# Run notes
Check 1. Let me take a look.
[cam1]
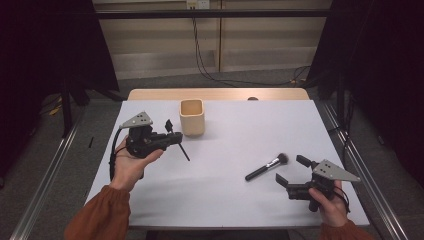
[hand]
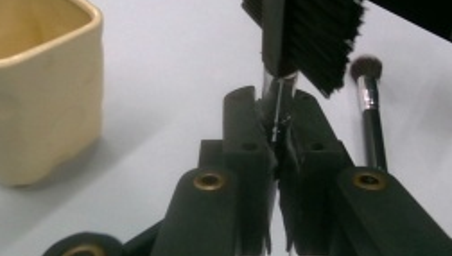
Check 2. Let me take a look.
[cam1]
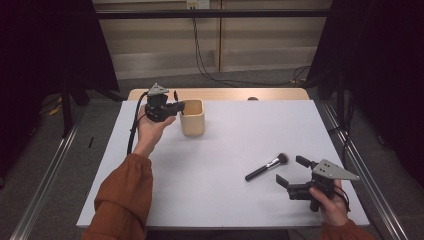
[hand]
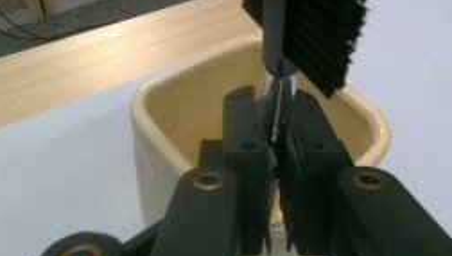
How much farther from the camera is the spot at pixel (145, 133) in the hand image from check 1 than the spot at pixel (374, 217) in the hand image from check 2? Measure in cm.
25.1 cm

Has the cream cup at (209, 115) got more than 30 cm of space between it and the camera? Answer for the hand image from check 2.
nope

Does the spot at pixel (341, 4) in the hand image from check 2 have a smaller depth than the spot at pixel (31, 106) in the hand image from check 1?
yep

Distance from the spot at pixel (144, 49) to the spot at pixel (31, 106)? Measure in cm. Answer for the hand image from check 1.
around 18.7 cm

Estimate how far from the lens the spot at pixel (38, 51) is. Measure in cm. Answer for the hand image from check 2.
around 34.4 cm

